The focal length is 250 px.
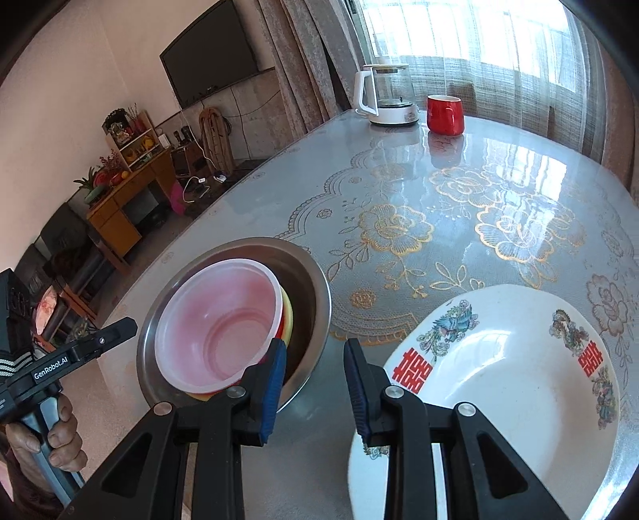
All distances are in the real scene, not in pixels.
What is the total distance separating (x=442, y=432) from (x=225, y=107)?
191.4 centimetres

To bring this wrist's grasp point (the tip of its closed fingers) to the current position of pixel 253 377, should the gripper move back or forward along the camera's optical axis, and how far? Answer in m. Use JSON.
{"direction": "back", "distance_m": 0.043}

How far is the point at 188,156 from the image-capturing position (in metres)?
1.734

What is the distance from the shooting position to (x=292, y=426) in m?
0.159

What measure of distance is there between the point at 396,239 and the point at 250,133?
62.97 inches

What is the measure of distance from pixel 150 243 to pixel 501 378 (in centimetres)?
278.6

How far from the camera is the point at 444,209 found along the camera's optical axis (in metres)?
0.267

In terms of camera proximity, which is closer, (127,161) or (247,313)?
(247,313)

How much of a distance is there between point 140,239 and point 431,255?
2975mm

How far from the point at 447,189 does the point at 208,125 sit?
1851mm

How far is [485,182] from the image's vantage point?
0.286 m

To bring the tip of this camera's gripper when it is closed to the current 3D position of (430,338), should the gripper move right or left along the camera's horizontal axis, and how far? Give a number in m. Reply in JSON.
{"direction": "right", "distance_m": 0.065}

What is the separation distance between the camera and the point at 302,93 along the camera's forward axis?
3.076 ft

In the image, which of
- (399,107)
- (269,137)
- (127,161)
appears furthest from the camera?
(127,161)

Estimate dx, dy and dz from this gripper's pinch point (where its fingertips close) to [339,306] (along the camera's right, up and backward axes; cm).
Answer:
(2.1, 1.3, -8.9)

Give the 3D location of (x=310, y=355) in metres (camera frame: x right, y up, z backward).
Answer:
(-0.002, -0.044, -0.139)

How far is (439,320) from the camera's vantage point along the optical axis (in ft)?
0.422

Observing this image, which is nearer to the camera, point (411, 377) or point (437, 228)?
point (411, 377)

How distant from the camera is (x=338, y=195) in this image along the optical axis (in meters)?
0.336

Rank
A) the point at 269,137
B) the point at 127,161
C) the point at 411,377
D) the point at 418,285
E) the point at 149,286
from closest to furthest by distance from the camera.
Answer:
the point at 411,377
the point at 418,285
the point at 149,286
the point at 269,137
the point at 127,161

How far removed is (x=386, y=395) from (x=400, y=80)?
2.244 feet

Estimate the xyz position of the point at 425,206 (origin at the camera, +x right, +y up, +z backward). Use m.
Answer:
(0.141, 0.092, -0.278)

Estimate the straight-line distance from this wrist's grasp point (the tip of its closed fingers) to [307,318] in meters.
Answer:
0.046

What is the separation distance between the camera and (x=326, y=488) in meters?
0.122

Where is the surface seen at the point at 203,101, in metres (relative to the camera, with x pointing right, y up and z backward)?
(-0.843, 1.352, -1.357)

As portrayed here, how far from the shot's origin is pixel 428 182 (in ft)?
1.025

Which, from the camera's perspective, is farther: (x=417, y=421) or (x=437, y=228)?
(x=437, y=228)
